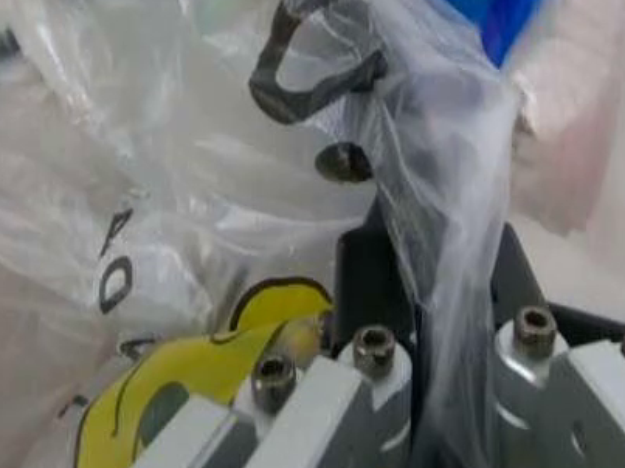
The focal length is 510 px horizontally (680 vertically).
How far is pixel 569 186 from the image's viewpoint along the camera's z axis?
340 mm

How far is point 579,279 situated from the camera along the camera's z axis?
506 mm

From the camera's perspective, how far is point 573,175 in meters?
0.34

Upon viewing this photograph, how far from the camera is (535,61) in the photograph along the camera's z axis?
34.7 cm

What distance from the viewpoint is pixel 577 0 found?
313mm
